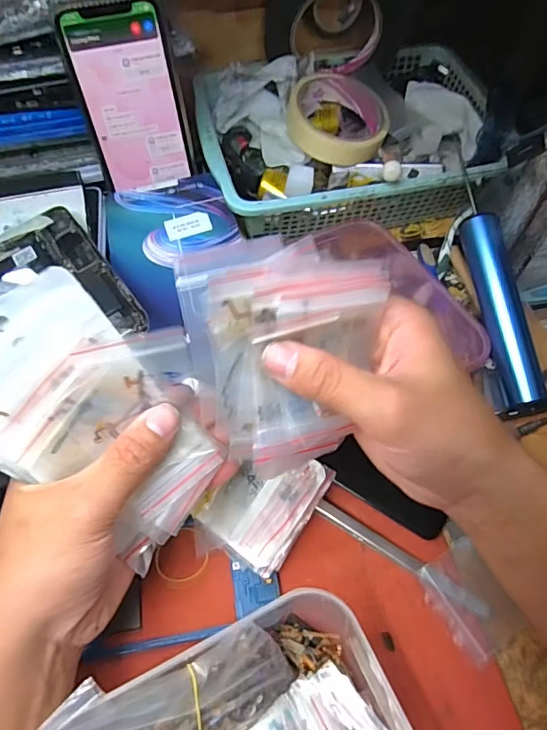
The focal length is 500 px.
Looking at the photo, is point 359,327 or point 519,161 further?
point 519,161

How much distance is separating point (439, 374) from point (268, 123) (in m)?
0.34

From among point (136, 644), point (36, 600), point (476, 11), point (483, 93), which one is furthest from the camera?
point (476, 11)

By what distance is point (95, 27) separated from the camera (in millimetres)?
336

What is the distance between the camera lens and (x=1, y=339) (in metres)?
0.22

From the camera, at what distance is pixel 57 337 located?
227 millimetres

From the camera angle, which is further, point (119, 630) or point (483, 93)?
point (483, 93)

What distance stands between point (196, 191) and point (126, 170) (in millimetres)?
59

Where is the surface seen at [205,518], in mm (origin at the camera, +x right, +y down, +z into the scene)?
(-45, 101, 327)

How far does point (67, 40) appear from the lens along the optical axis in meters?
0.34

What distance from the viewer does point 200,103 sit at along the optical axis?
448 mm

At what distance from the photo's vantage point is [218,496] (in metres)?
0.33

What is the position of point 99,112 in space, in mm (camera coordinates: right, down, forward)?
(-131, -190, 373)

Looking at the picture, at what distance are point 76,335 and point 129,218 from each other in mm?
197

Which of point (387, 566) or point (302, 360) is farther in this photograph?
point (387, 566)

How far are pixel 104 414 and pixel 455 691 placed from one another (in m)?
0.26

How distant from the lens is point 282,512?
30.2 cm

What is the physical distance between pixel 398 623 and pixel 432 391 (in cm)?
17.4

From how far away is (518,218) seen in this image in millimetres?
374

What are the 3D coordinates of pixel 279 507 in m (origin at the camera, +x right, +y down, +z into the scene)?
(0.004, 0.087, 0.303)

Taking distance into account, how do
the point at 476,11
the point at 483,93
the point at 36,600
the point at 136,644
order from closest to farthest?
1. the point at 36,600
2. the point at 136,644
3. the point at 483,93
4. the point at 476,11

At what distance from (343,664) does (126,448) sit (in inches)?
7.00

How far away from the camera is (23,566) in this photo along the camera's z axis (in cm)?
22.1
